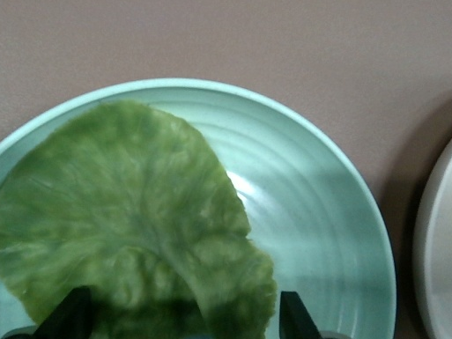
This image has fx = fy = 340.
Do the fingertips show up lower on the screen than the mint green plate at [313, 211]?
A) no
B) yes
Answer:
B
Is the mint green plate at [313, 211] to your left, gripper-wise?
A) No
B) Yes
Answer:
A
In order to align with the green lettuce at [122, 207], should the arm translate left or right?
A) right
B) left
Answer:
B
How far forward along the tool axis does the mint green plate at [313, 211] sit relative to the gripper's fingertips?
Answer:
0.006 m.
